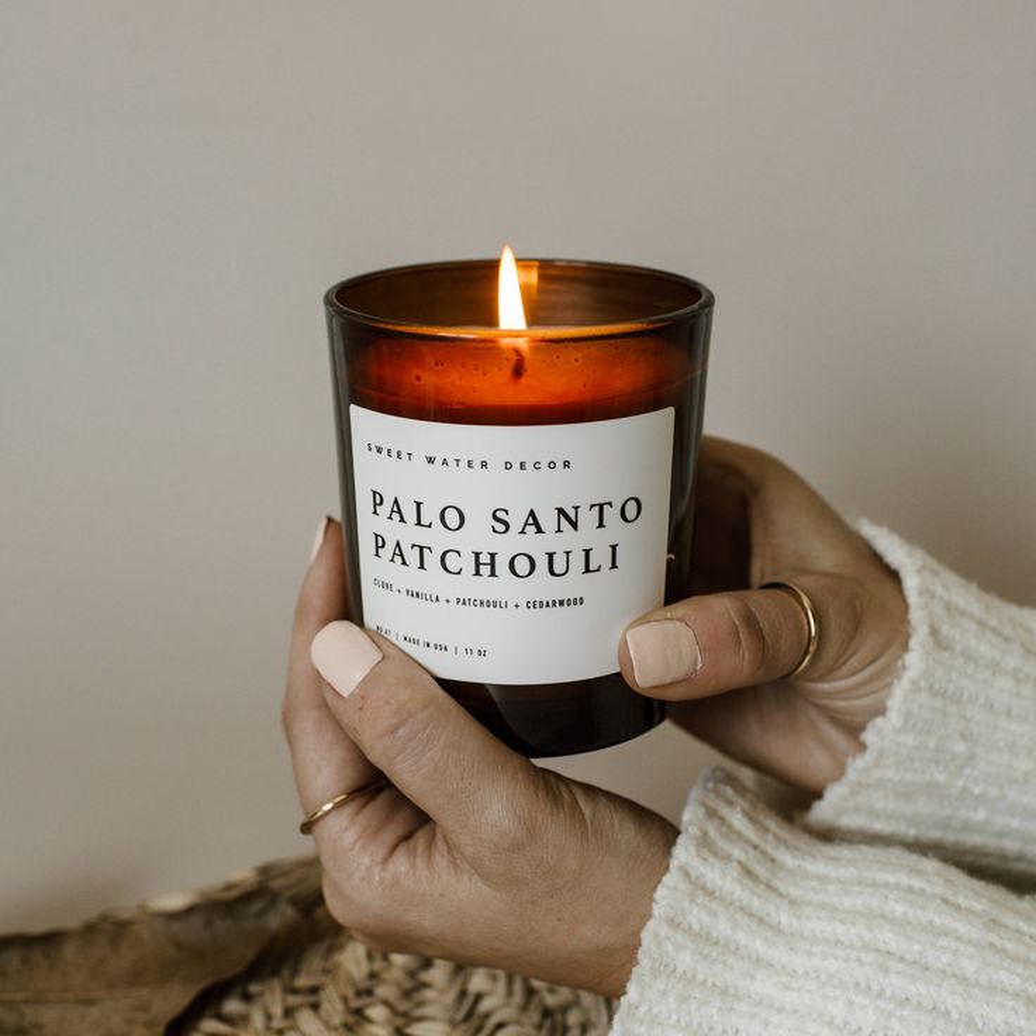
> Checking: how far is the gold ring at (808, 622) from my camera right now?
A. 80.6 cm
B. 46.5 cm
B. 46.5 cm
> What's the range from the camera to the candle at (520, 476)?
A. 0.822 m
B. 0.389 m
B. 0.389 m
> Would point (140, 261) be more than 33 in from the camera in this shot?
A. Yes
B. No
B. No
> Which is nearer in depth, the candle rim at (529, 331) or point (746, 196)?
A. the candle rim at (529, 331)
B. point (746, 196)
A. the candle rim at (529, 331)
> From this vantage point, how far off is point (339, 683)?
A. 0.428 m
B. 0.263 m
A. 0.428 m
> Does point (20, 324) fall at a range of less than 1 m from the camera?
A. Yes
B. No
A. Yes
